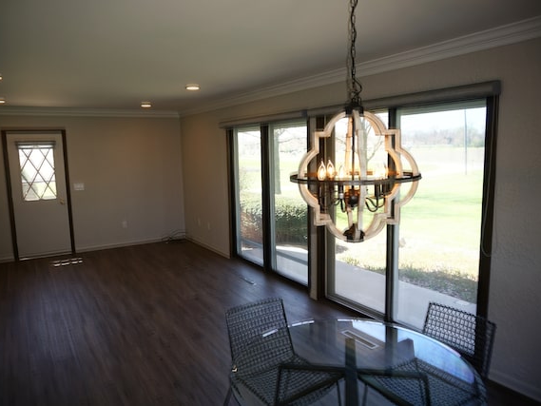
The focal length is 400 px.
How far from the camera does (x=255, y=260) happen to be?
19.0 feet

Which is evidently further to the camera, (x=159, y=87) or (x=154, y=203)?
(x=154, y=203)

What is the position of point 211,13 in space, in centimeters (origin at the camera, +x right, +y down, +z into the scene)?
(-31, -99, 209)

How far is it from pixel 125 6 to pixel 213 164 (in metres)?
4.42

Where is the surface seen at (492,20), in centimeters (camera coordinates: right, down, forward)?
(131, -107, 239)

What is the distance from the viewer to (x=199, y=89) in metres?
4.68

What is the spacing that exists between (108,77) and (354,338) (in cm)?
315

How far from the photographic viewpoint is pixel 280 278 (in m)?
5.20

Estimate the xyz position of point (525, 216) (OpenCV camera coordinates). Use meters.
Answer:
(1.64, 0.09, 2.63)

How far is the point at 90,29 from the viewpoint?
90.3 inches

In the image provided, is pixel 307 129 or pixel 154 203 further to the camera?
pixel 154 203

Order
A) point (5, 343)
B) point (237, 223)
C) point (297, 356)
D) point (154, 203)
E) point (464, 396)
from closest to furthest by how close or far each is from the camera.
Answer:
point (464, 396), point (297, 356), point (5, 343), point (237, 223), point (154, 203)

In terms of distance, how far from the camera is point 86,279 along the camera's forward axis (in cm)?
532

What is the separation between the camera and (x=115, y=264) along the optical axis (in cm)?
597

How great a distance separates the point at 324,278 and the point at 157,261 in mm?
2889

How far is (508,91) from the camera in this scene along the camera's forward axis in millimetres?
2629

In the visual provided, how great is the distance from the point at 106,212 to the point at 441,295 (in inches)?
222

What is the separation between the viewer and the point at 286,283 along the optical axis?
198 inches

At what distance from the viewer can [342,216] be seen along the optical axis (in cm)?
400

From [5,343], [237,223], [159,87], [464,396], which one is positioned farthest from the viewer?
[237,223]

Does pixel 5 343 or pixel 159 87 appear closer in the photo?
pixel 5 343

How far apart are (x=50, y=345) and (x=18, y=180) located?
3.69m

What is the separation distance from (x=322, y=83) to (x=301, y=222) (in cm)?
165
